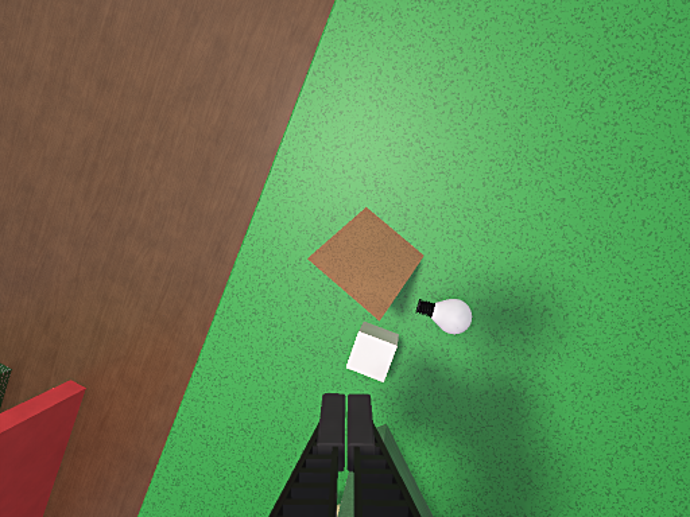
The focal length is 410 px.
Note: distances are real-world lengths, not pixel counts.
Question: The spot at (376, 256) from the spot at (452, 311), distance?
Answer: 79 millimetres

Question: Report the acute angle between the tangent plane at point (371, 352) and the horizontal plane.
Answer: 0°

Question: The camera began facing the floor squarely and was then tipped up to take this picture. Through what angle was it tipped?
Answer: 11°

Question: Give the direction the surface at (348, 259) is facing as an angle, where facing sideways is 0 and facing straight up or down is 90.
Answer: 29°

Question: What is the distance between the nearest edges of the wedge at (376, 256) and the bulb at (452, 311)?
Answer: 21 millimetres

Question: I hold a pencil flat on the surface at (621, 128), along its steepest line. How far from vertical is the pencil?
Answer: 90°

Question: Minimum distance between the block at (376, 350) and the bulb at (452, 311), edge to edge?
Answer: 29 millimetres

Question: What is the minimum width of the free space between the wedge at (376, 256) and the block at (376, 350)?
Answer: 30 millimetres

